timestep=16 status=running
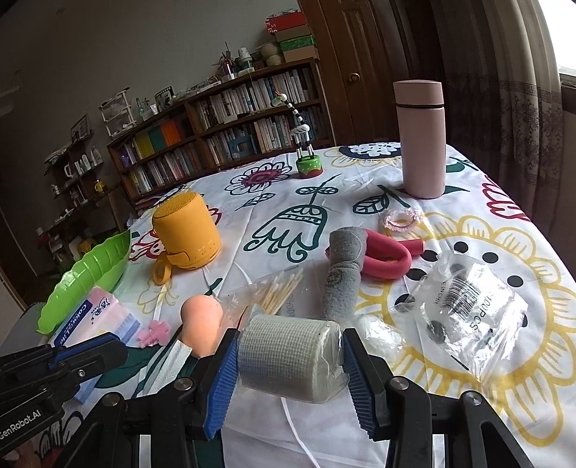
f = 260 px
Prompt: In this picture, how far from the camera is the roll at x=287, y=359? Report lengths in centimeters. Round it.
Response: about 9 cm

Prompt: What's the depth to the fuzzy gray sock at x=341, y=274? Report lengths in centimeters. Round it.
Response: about 20 cm

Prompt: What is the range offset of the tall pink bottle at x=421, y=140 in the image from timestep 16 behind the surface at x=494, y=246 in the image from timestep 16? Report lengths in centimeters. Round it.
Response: about 7 cm

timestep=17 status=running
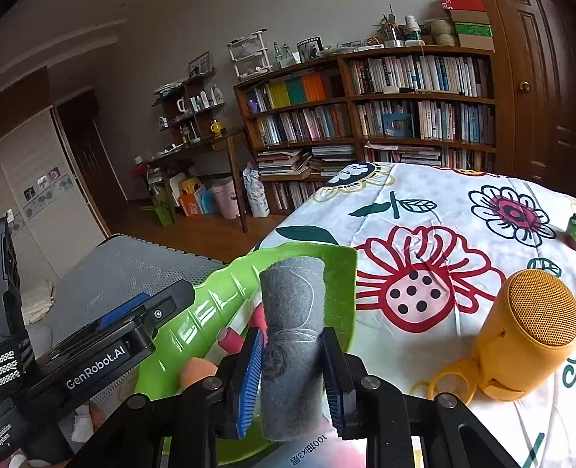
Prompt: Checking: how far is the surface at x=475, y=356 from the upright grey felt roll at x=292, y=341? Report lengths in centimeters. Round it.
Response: about 14 cm

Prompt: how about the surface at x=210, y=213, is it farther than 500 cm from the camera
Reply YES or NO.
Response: NO

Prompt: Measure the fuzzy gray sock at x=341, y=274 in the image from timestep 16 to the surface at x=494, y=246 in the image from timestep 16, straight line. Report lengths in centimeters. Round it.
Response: about 18 cm

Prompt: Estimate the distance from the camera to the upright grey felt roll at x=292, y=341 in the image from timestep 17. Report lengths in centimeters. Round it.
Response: about 10 cm

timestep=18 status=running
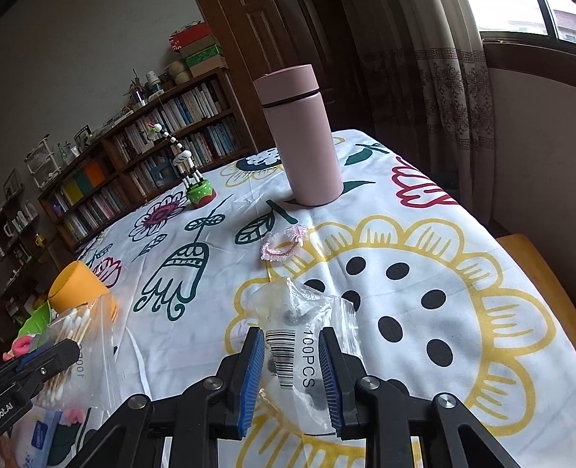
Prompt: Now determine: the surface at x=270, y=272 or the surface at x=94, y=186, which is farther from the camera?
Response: the surface at x=94, y=186

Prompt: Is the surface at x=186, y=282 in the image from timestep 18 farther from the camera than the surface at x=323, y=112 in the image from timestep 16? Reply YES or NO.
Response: NO

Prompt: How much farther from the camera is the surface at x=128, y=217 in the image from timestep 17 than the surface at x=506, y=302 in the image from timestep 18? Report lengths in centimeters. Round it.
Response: 336 cm

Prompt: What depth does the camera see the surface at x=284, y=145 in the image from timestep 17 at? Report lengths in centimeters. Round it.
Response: about 172 cm

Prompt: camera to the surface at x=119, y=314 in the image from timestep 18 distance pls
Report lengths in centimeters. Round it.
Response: about 26 cm

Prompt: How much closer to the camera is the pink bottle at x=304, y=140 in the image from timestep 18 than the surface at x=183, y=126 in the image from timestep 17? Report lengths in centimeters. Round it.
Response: 197 cm

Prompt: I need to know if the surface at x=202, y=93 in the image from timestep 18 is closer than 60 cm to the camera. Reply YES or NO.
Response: NO

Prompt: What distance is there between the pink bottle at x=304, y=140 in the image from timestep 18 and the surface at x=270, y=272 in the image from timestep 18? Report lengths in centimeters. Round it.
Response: about 14 cm

